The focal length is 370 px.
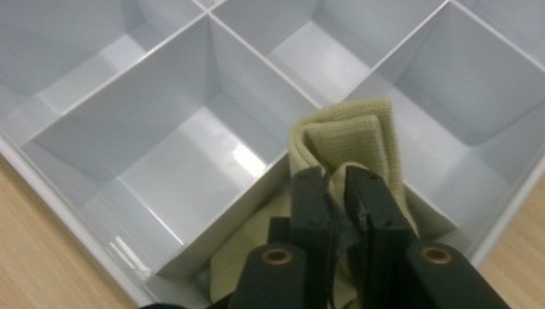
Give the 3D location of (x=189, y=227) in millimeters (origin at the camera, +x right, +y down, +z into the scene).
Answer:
(-38, 33, 170)

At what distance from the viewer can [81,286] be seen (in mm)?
162

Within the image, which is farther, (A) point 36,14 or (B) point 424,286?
(A) point 36,14

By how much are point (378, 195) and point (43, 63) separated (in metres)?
0.18

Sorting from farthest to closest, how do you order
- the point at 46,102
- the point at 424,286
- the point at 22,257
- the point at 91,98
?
1. the point at 46,102
2. the point at 22,257
3. the point at 91,98
4. the point at 424,286

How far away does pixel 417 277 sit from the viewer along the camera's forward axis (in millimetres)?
61

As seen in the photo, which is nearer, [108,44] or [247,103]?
[247,103]

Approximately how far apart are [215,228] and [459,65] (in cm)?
13.3

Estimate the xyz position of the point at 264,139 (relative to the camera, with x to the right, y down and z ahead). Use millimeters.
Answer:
(-4, -7, 184)

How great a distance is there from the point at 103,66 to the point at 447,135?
18.5cm

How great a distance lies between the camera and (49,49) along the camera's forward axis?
18.4 cm

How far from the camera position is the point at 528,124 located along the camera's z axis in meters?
0.14

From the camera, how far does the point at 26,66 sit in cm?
18.2

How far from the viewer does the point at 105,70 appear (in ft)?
0.66

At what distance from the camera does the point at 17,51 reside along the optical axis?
174 mm

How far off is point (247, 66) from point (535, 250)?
0.16 meters

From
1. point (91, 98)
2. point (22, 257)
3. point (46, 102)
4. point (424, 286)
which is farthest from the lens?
point (46, 102)

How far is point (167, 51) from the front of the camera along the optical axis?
0.15 metres

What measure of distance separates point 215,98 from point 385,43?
94 mm

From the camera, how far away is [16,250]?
167mm

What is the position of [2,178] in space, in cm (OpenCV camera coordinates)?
(-12.5, 1.1, 17.9)

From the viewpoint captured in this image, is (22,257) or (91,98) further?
(22,257)

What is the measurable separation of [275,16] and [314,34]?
33mm
